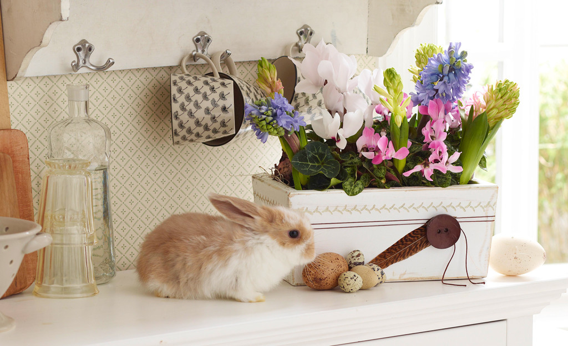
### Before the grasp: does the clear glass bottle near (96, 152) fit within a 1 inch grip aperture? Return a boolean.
False

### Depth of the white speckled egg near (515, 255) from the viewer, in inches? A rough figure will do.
45 inches.

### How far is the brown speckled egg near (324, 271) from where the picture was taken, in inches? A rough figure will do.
42 inches.

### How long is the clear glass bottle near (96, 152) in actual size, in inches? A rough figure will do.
11 inches.

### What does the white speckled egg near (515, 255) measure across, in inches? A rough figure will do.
2 inches.

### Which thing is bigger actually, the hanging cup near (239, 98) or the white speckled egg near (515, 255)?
The hanging cup.

